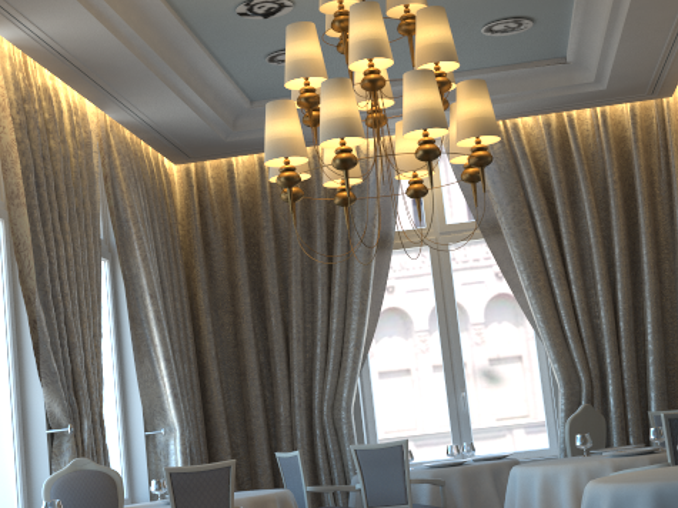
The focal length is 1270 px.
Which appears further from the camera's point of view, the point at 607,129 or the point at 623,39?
the point at 607,129

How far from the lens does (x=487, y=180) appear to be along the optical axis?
1233 cm

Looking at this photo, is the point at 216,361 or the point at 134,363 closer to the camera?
the point at 134,363

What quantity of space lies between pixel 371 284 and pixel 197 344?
182cm

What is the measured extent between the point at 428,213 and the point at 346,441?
2.49m

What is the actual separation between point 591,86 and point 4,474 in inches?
245

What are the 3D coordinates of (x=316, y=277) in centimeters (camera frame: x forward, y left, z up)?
(1243, 22, -23)

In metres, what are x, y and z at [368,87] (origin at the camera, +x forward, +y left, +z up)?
(7.10, -0.17, 0.93)

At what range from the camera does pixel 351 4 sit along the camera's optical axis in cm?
716

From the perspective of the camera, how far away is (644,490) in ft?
18.7

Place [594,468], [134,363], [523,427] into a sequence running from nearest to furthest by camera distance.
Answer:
1. [594,468]
2. [134,363]
3. [523,427]

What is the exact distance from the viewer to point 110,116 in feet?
35.2

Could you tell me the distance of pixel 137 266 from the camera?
11.0 metres

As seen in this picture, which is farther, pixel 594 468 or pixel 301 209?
pixel 301 209

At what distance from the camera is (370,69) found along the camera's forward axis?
23.3 ft

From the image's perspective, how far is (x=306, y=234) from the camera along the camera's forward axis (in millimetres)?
12674

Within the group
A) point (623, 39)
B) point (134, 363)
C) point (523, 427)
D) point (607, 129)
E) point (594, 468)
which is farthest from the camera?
point (523, 427)

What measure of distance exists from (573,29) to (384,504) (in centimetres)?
414

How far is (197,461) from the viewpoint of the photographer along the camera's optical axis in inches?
456

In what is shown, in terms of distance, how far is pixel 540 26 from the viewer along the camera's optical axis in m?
10.4

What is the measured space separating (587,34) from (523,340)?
892 centimetres

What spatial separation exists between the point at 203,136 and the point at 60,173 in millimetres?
2548

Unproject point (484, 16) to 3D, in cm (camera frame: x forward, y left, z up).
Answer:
(997, -115, 188)
